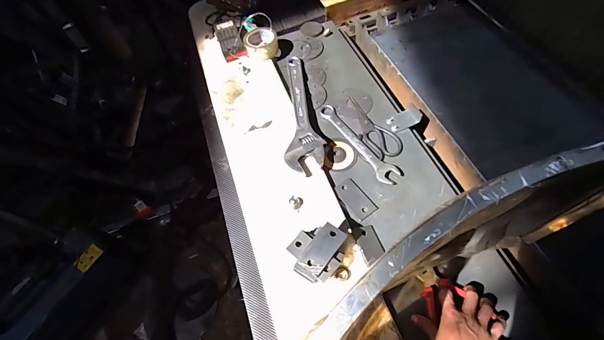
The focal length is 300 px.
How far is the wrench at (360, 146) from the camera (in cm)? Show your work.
Opposite edges: (319, 112), (396, 183)
Actual span across the view ≈ 26.5 cm
Apparent span = √((396 − 319)² + (183 − 112)²) = 105 px
Distance from the camera = focal length × actual span / apparent span = 300 × 26.5 / 105 = 75.7 cm
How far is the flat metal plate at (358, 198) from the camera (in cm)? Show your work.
Opposite edges: (342, 182), (367, 216)
Actual span across the view ≈ 10.0 cm
Apparent span = √((367 − 342)² + (216 − 182)²) = 42 px
Distance from the camera = focal length × actual span / apparent span = 300 × 10.0 / 42 = 71.4 cm
